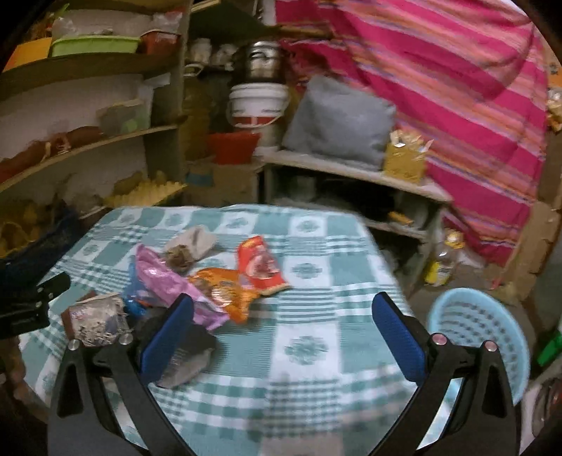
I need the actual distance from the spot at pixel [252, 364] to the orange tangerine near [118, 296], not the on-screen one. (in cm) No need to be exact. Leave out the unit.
orange tangerine not found
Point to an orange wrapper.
[224, 291]
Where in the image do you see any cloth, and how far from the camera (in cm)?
[316, 280], 34 cm
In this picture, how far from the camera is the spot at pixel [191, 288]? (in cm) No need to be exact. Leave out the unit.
21
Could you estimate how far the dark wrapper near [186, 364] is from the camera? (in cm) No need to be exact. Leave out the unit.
17
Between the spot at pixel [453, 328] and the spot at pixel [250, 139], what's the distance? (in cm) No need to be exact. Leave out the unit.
90
